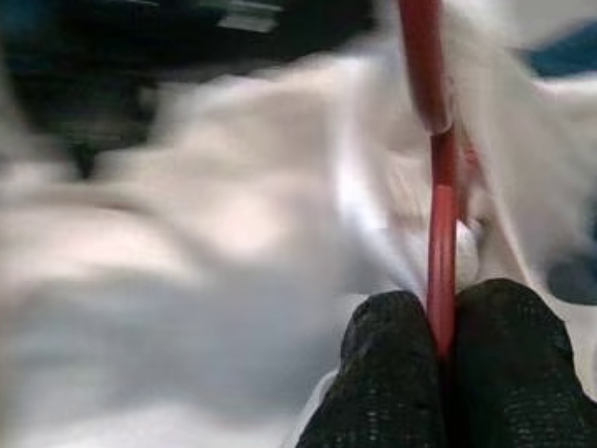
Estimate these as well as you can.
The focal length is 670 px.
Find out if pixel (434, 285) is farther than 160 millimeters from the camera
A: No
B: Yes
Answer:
A: No
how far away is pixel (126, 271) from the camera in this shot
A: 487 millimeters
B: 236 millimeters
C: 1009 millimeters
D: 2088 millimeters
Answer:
B: 236 millimeters
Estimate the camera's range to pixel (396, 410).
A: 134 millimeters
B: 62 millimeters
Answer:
B: 62 millimeters
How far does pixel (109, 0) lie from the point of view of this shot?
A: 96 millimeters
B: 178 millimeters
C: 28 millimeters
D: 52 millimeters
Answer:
B: 178 millimeters
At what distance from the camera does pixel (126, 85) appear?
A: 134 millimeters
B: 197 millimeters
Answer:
B: 197 millimeters
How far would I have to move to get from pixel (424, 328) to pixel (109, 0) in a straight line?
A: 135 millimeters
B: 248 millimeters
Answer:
A: 135 millimeters
